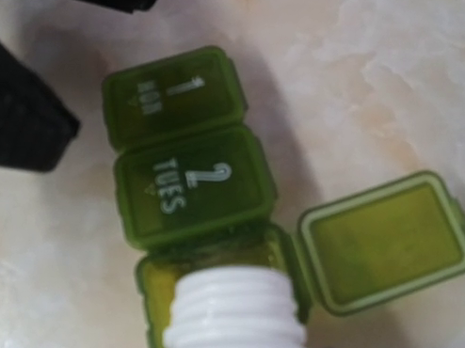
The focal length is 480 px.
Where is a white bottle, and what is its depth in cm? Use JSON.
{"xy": [232, 311], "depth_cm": 8.6}
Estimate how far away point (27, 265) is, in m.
0.144
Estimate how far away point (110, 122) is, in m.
0.139
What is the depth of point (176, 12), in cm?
19.4
